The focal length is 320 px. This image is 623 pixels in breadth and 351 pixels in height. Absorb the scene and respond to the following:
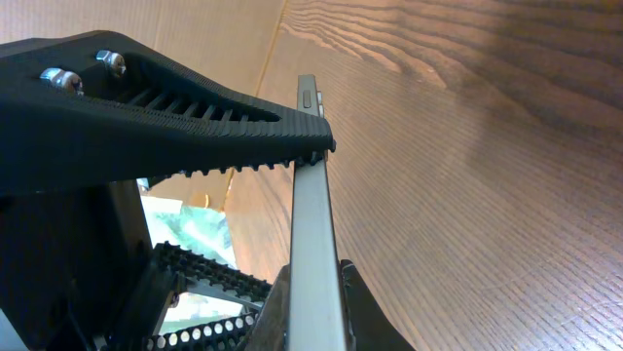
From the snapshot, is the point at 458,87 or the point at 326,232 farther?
the point at 458,87

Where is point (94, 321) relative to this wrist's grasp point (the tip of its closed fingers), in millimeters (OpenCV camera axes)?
(-77, 19, 19)

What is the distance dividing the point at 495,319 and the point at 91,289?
0.20 metres

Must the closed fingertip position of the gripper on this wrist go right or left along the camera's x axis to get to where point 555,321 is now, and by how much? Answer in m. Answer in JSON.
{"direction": "right", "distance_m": 0.121}

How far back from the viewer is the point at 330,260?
69 millimetres

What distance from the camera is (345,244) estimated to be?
0.32m

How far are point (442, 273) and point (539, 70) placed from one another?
0.452ft

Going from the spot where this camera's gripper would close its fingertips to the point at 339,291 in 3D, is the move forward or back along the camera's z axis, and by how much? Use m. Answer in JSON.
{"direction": "back", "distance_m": 0.031}

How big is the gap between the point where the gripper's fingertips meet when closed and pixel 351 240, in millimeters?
221

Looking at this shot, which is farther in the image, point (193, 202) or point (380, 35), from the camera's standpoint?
point (193, 202)

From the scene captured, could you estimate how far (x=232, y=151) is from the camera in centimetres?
7.0

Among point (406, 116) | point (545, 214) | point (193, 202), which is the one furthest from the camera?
point (193, 202)

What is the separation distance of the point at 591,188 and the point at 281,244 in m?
0.36

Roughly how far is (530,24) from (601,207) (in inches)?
4.50

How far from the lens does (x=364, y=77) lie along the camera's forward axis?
340 mm

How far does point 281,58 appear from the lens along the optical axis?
0.60m

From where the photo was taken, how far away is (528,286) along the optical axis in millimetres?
166

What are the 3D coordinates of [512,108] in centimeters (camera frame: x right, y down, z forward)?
(12.4, -4.0, 19.1)

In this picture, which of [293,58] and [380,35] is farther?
[293,58]

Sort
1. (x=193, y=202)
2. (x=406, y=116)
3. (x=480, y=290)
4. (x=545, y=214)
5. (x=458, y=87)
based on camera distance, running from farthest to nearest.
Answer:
(x=193, y=202) → (x=406, y=116) → (x=458, y=87) → (x=480, y=290) → (x=545, y=214)

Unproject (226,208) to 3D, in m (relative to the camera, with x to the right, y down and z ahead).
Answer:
(-0.203, 0.085, 0.780)

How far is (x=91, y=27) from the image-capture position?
56.1cm

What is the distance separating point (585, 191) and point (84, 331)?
0.22 metres

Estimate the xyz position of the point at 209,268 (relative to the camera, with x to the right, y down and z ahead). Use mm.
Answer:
(-46, 45, 148)

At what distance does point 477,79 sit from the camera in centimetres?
21.5

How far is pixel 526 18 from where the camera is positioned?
192mm

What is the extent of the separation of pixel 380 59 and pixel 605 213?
0.23 m
